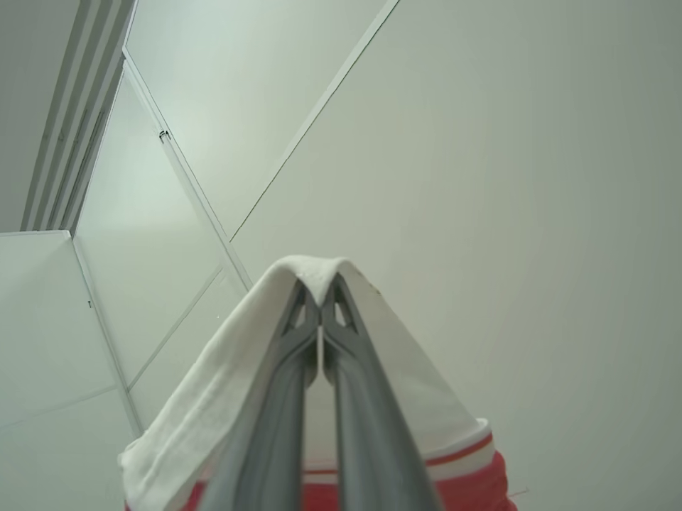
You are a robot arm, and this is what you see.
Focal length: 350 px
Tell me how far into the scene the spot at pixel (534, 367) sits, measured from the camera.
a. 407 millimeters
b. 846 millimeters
a

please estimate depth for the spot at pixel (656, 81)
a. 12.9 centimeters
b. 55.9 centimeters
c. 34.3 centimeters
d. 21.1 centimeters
c

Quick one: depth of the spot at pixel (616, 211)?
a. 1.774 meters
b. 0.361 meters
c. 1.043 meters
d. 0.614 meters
b

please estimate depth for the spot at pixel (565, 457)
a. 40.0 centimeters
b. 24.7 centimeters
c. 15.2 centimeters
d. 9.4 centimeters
a

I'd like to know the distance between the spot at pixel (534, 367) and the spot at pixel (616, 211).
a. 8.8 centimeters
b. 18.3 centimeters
b

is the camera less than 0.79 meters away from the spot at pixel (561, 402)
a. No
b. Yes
b

